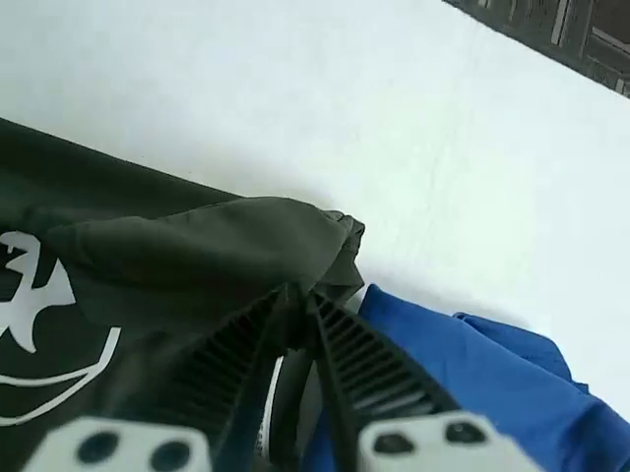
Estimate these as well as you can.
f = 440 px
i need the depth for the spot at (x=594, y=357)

28.2 centimetres.

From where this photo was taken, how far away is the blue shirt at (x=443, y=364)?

Estimated at 21.6 centimetres.

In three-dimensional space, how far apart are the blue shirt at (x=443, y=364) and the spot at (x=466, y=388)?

Estimated: 1.5 centimetres.

